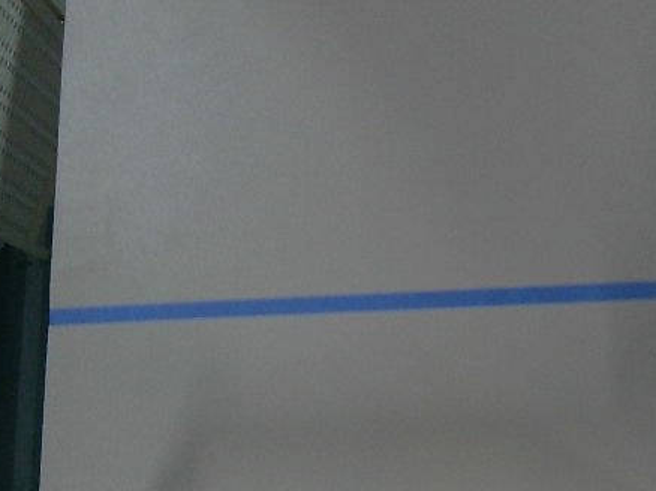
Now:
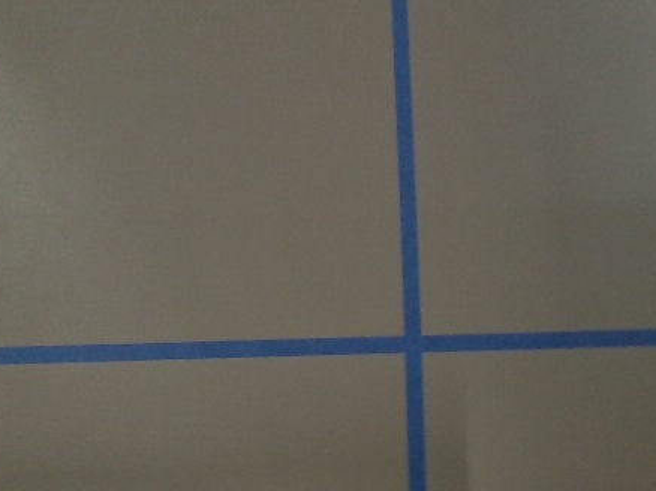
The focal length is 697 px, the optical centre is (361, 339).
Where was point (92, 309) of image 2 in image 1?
[424, 256]
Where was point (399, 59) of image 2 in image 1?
out of view
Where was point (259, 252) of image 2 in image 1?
[596, 190]
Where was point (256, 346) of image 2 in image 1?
[600, 290]
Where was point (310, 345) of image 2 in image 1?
out of view
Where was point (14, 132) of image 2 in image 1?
[333, 81]
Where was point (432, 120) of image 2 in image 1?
out of view
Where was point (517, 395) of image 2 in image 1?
out of view
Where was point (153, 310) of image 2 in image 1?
[487, 255]
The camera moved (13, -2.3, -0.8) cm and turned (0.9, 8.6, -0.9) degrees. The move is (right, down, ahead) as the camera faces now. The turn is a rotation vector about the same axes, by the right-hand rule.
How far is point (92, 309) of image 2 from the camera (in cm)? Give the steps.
In image 1: (424, 256)
Lens distortion: small
With the camera's turn undone = (424, 256) rotated by (-0.9, -8.6, 0.9) degrees = (320, 267)
Disparity in x = 320 - 92 = 228 px
Pixels from centre = 320 - 361 = -41 px
Depth = (focal length * move right - pixels from centre * move ahead) / disparity = (697 * 13 - (-41) * (-0.8)) / 228 = (9061 - 32.8) / 228 = 9028.2 / 228 = 39.6 cm
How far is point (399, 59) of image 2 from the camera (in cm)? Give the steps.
In image 1: out of view, so can't triangulate
Depth ~ 42.7 cm
